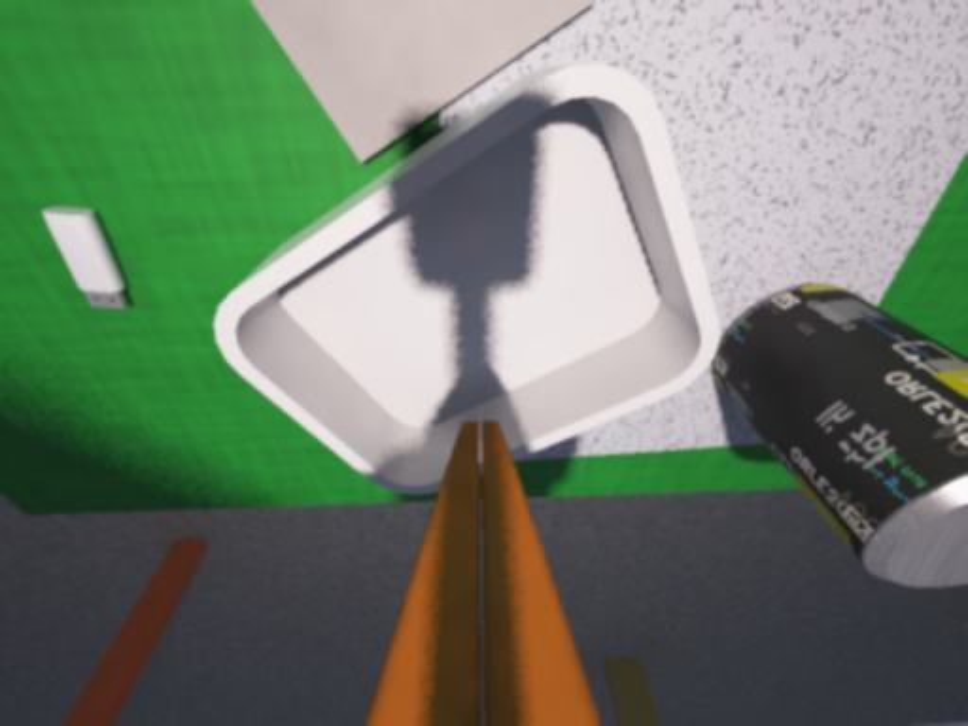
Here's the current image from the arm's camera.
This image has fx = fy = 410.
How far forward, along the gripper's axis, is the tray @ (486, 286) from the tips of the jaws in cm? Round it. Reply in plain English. The gripper's remaining advance to be level with the tray @ (486, 286) is 8 cm.
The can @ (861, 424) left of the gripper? No.
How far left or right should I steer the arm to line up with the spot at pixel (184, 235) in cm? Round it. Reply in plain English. The left/right displacement of the spot at pixel (184, 235) relative to the tool tip is 13 cm to the left.
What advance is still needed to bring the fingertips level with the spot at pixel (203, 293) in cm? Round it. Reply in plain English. Depth-wise, along the approach, the spot at pixel (203, 293) lies in front of the fingers by 8 cm.
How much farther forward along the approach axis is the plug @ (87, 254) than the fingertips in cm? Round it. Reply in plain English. The approach-axis offset between the TCP and the plug @ (87, 254) is 7 cm.
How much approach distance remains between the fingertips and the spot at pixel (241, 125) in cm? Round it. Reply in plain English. The approach-axis offset between the TCP and the spot at pixel (241, 125) is 8 cm.
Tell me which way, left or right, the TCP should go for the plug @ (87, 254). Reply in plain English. The plug @ (87, 254) is positioned to the gripper's left.
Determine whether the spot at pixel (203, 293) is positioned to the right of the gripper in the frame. No.
